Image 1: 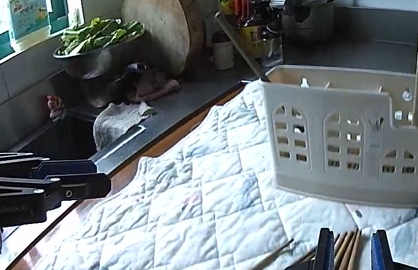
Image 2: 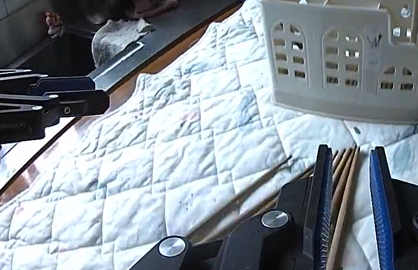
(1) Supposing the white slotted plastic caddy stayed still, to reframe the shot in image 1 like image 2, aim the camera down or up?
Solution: down
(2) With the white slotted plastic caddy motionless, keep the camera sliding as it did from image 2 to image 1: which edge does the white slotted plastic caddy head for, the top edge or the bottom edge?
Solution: the bottom edge
